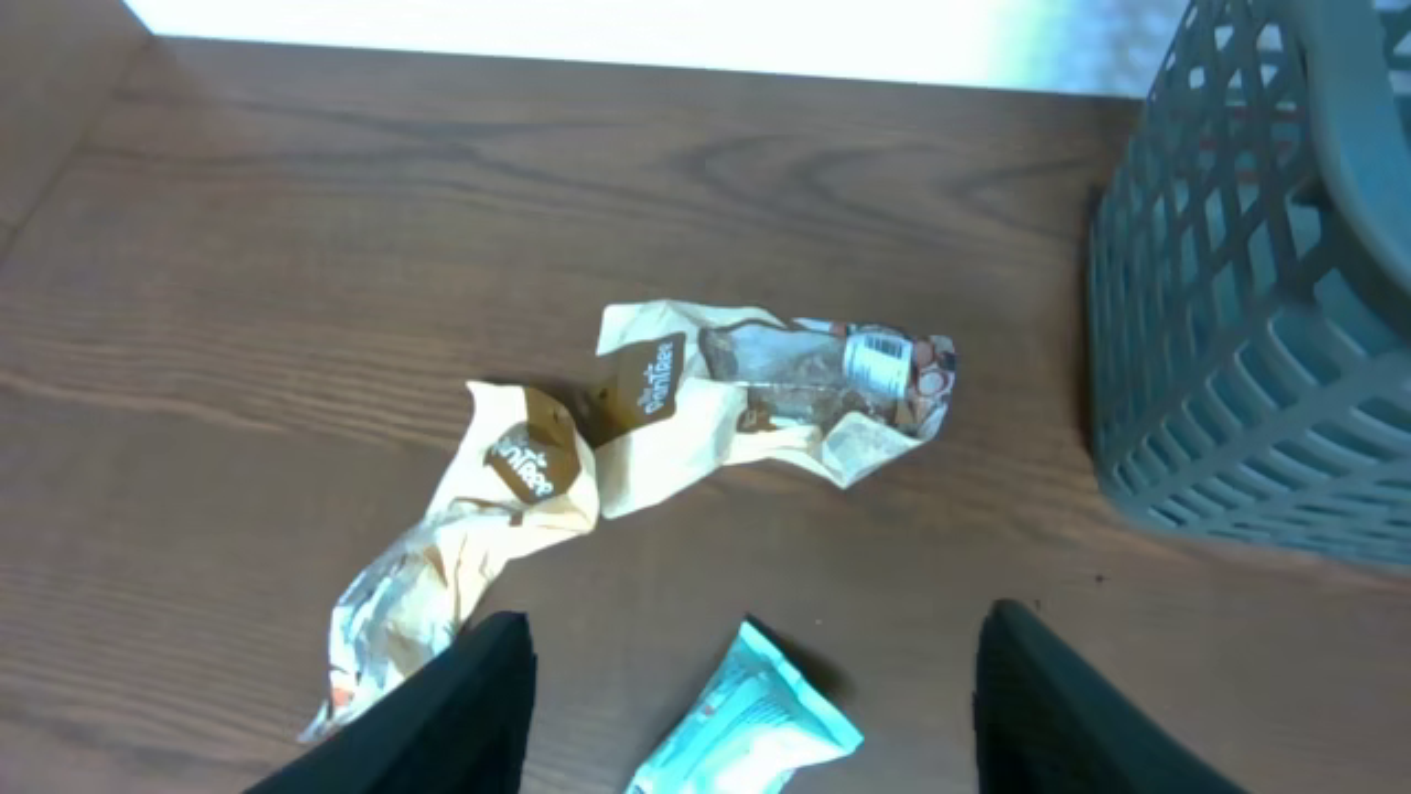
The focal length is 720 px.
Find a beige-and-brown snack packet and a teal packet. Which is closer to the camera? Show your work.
Beige-and-brown snack packet: at (737, 387), depth ≈ 40.2 cm
Teal packet: at (761, 728), depth ≈ 34.2 cm
Compare the depths: 34.2 < 40.2
Closer: teal packet
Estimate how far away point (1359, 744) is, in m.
0.357
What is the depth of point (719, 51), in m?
0.566
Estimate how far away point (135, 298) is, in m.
0.522
